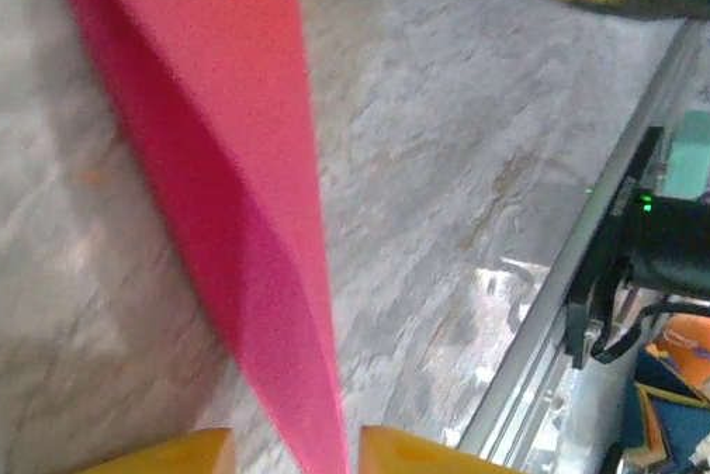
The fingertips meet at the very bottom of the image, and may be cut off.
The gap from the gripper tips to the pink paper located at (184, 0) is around 0.072 metres.
